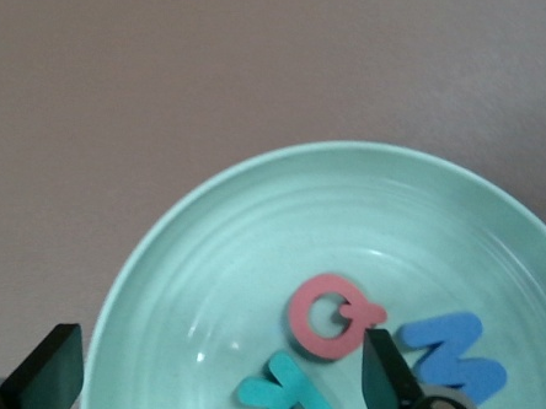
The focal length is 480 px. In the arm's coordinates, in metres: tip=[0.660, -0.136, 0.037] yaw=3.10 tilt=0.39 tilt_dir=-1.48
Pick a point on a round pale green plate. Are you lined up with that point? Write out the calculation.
Round pale green plate: pixel (434, 242)
Where the gripper would land: (234, 344)
Error right in the picture ≈ 0.086 m
Error up in the picture ≈ 0.040 m
Picture right, in the arm's axes = (cos(yaw), sin(yaw)) = (cos(3.10), sin(3.10)) = (-0.999, 0.042)
Picture up, in the arm's axes = (-sin(yaw), cos(yaw)) = (-0.042, -0.999)
Move = error right × picture right + error up × picture up = 0.086 × (-0.999, 0.042) + 0.040 × (-0.042, -0.999) = (-0.088, -0.036) m
New position = tip + move = (0.660, -0.136) + (-0.088, -0.036) = (0.572, -0.172) m
Distance to move = √((-0.088)² + (-0.036)²) = 0.095 m
Lined up (within 0.02 m)? 0.095 ≥ 0.02, so no
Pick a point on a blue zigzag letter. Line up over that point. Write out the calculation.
Blue zigzag letter: pixel (450, 334)
Where the gripper would land: (234, 344)
Error right in the picture ≈ 0.088 m
Error up in the picture ≈ 0.003 m
Picture right, in the arm's axes = (cos(yaw), sin(yaw)) = (cos(3.10), sin(3.10)) = (-0.999, 0.042)
Picture up, in the arm's axes = (-sin(yaw), cos(yaw)) = (-0.042, -0.999)
Move = error right × picture right + error up × picture up = 0.088 × (-0.999, 0.042) + 0.003 × (-0.042, -0.999) = (-0.088, 0.001) m
New position = tip + move = (0.660, -0.136) + (-0.088, 0.001) = (0.572, -0.135) m
Distance to move = √((-0.088)² + 0.001²) = 0.088 m
Already lined up (within 0.02 m)? 0.088 ≥ 0.02, so no
